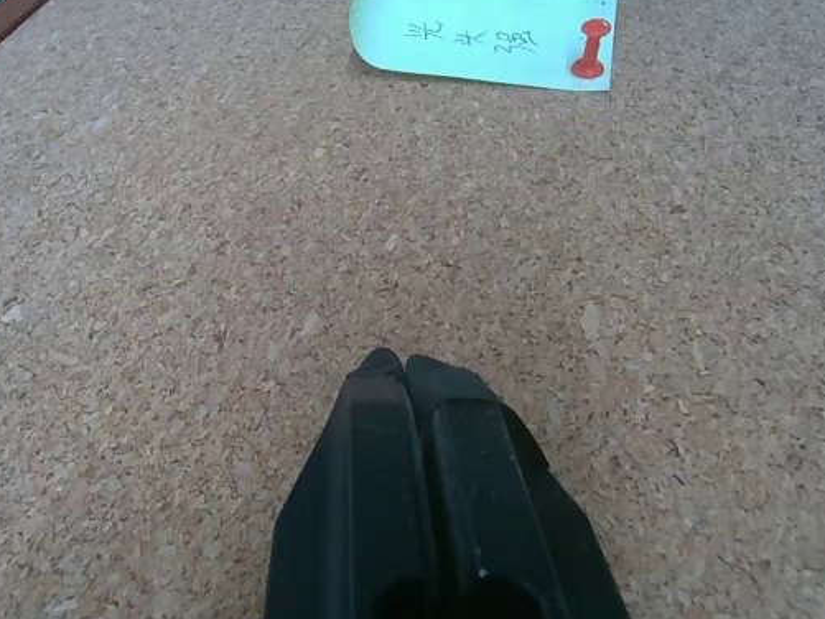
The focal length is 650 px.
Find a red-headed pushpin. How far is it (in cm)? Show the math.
Position in the image: (590, 48)
Opposite edges: (585, 77), (596, 19)
Apparent size = sqrt((596 - 585)**2 + (77 - 19)**2) = 59 px
Actual size ~ 1.3 cm
Distance from the camera = focal length * actual size / apparent size = 650 * 1.3 / 59 = 14.3 cm
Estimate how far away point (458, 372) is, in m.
0.091
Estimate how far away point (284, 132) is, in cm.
15.9
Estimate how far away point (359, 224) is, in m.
0.135
